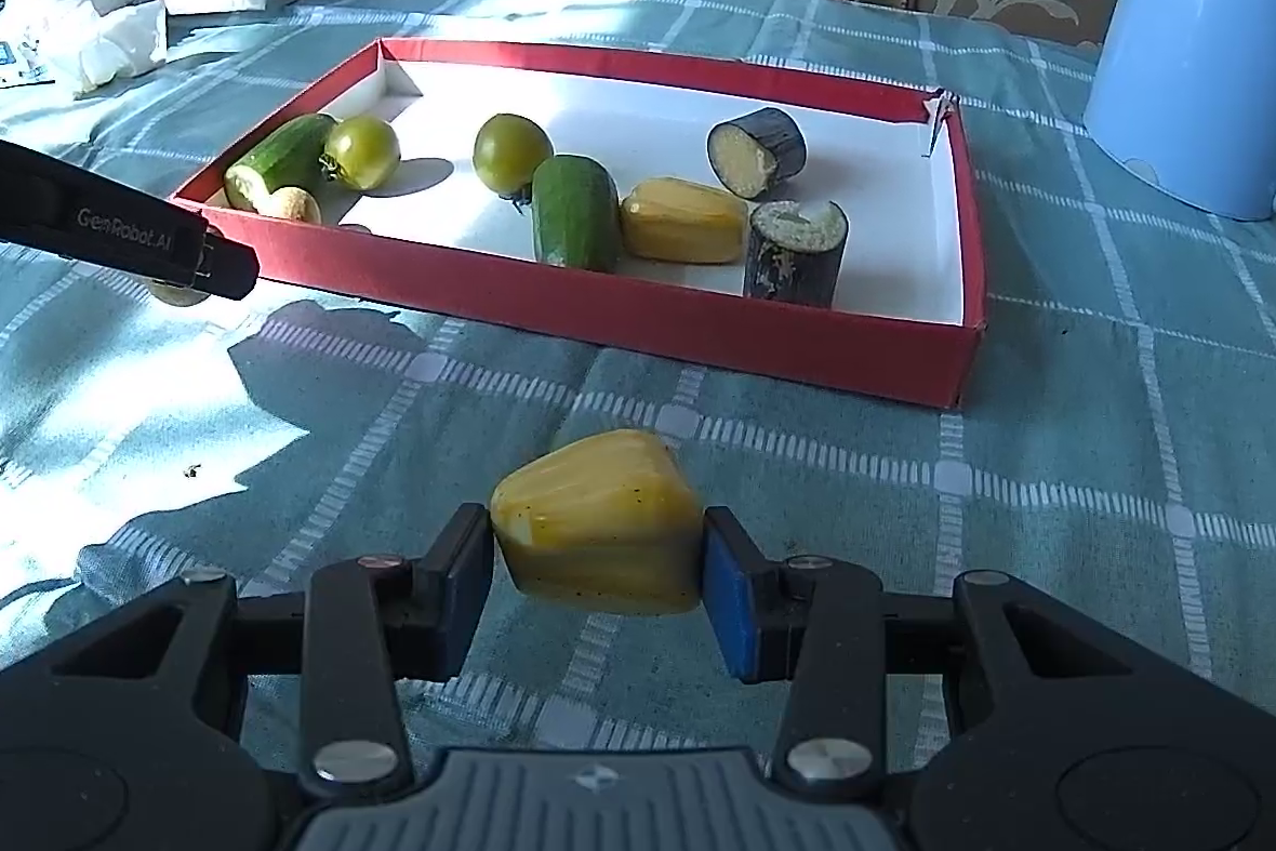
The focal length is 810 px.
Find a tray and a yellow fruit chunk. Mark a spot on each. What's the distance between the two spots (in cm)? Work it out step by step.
Tray: at (429, 85), depth ~ 44.2 cm
Yellow fruit chunk: at (598, 524), depth ~ 12.5 cm
Difference across the image ~ 19.4 cm
Depth difference = 44.2 - 12.5 = 31.7 cm
Total distance = sqrt(difference across the image**2 + depth difference**2) = sqrt(19.4**2 + 31.7**2) = 37.2 cm
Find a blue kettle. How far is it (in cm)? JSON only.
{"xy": [1217, 61], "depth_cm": 33.4}
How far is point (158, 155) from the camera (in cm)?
40.5
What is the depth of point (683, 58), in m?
0.398
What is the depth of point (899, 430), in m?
0.250
